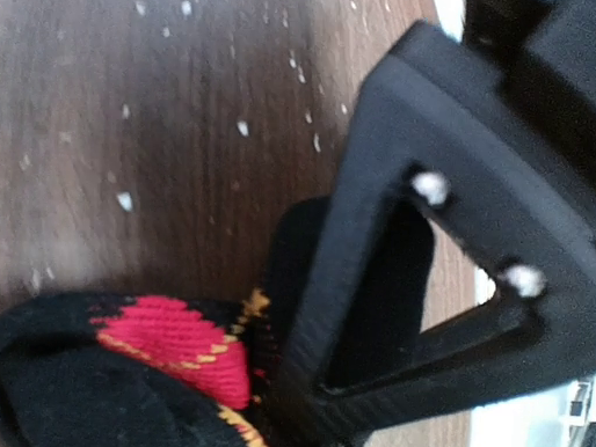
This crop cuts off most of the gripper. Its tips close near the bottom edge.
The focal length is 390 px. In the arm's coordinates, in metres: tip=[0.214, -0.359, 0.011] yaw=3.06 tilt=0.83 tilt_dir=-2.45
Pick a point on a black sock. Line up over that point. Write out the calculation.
Black sock: pixel (110, 398)
Going straight down, the gripper lands at: (275, 444)
Gap right in the image ≈ -0.044 m
Gap up in the image ≈ 0.020 m
Image right, in the arm's axes = (cos(yaw), sin(yaw)) = (cos(3.06), sin(3.06)) = (-0.997, 0.082)
Image up, in the arm's axes = (-sin(yaw), cos(yaw)) = (-0.082, -0.997)
Move = gap right × image right + gap up × image up = -0.044 × (-0.997, 0.082) + 0.020 × (-0.082, -0.997) = (0.042, -0.024) m
New position = tip + move = (0.214, -0.359) + (0.042, -0.024) = (0.256, -0.383) m
Distance to move = √(0.042² + (-0.024)²) = 0.048 m
Lined up already (within 0.02 m)? 0.048 ≥ 0.02, so no
